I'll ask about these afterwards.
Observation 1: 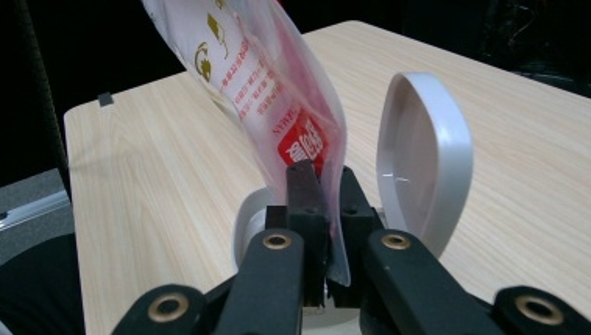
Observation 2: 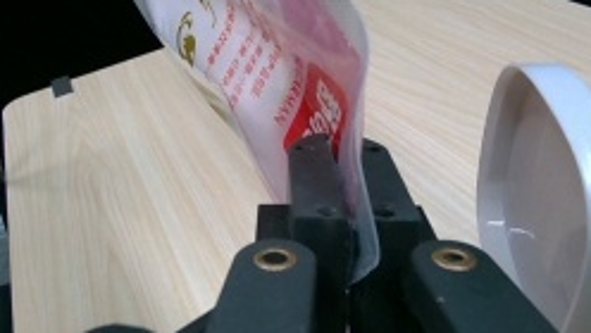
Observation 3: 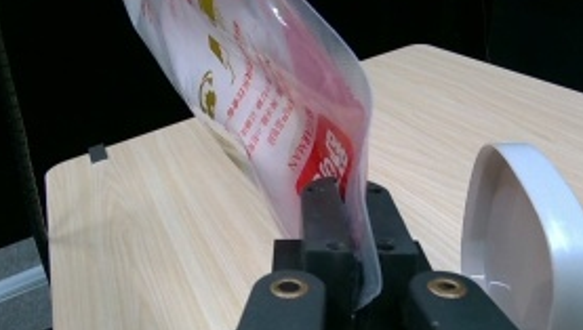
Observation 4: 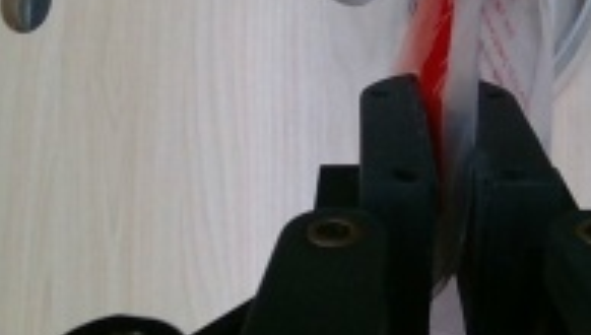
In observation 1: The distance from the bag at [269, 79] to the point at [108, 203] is 30 cm.
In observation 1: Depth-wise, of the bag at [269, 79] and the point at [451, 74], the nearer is the bag at [269, 79].
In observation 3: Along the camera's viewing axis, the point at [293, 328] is 6 cm out.
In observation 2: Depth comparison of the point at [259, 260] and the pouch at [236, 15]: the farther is the pouch at [236, 15].
